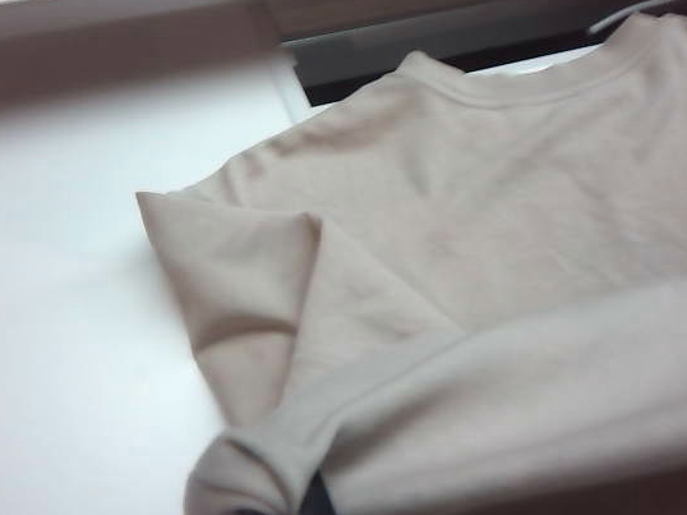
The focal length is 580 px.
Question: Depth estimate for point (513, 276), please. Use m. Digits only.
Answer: 0.295

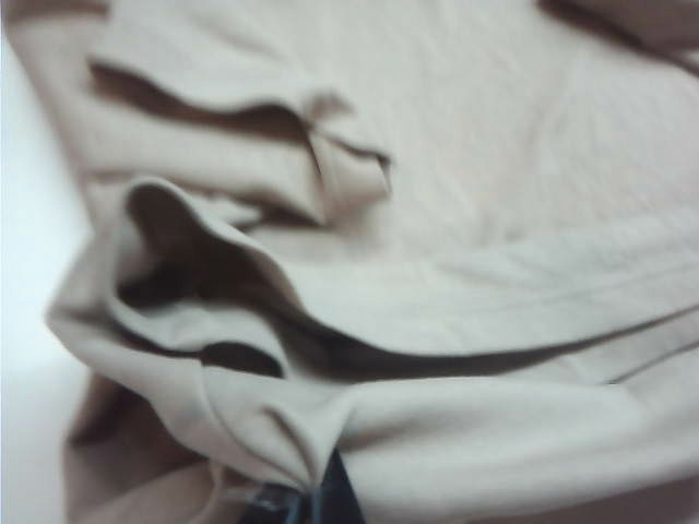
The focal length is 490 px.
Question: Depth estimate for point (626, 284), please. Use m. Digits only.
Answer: 0.257

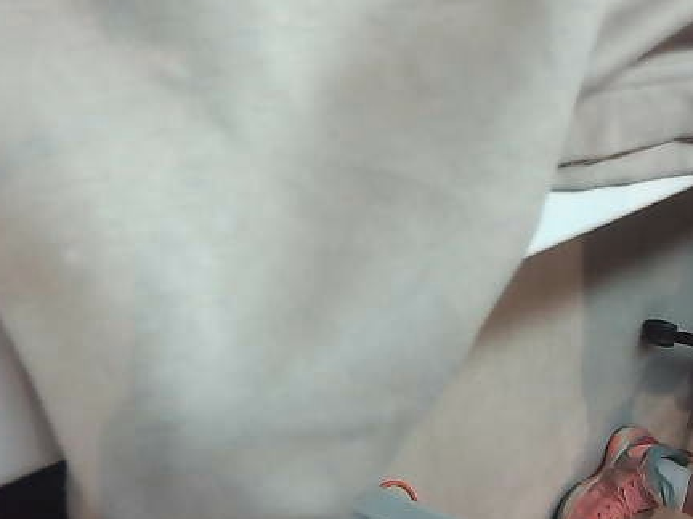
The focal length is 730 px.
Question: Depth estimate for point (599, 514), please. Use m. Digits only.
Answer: 1.421

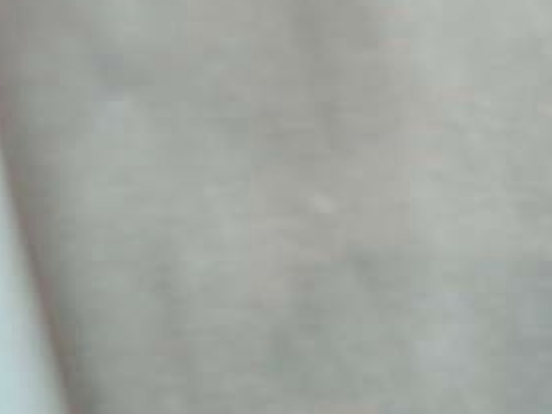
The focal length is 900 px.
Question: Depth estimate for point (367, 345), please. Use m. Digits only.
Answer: 0.158

